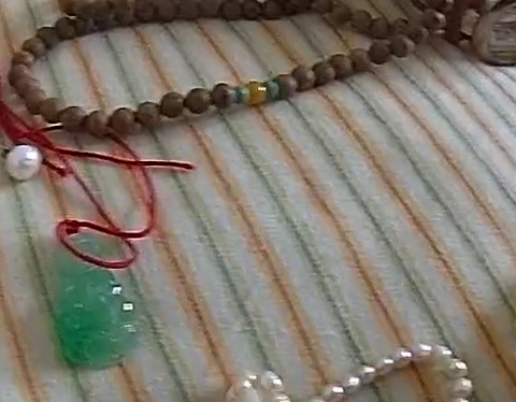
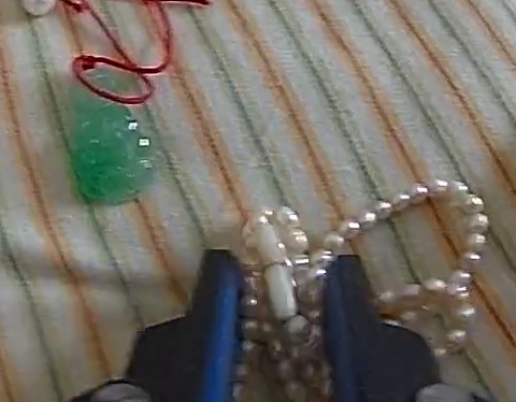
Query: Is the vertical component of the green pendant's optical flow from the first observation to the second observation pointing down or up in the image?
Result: up
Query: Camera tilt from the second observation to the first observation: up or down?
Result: up
